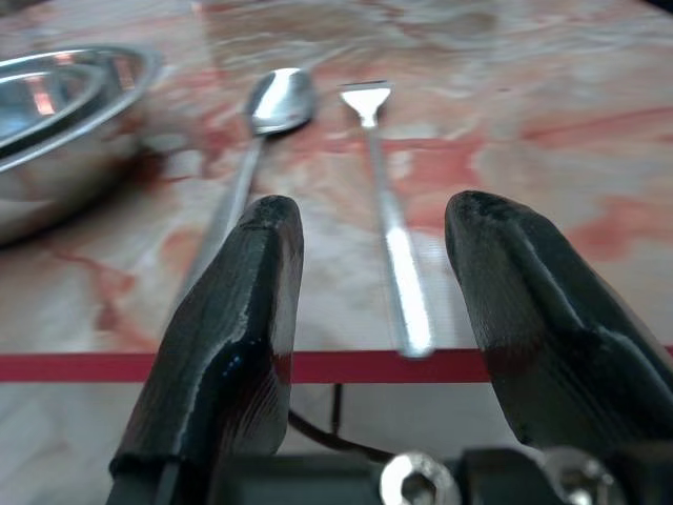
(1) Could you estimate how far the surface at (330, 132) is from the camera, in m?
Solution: 0.228 metres
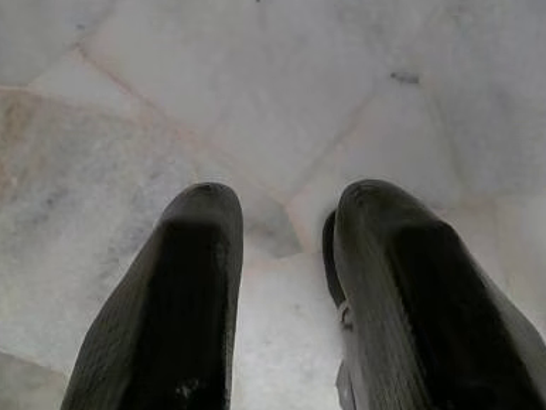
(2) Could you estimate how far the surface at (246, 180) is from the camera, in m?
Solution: 0.678 metres
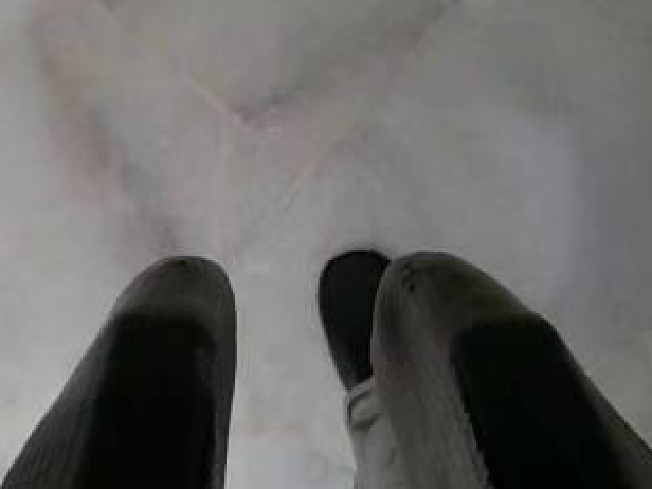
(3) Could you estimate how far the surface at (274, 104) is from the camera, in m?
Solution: 0.672 metres
